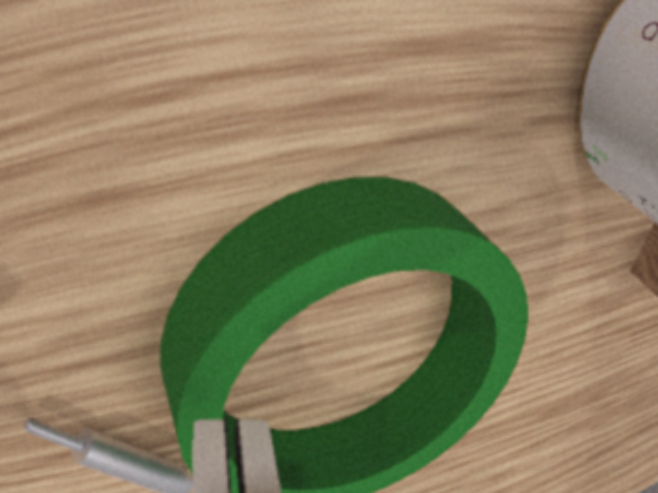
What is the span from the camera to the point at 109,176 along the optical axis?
4.57 inches

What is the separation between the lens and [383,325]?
0.17 m

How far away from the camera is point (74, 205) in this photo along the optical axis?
11.6cm

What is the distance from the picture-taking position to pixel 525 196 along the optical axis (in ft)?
0.55

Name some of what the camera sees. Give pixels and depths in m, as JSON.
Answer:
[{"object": "plug", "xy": [117, 458], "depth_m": 0.148}]

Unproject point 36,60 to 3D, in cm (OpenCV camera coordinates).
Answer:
(-5.2, -3.6, 9.8)

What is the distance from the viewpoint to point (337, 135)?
133 mm

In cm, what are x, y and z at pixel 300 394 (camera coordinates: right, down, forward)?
(-0.8, 4.3, 17.4)

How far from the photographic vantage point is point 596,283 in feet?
0.67

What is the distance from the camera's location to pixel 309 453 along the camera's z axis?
17.6 cm

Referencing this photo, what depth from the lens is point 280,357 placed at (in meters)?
0.16
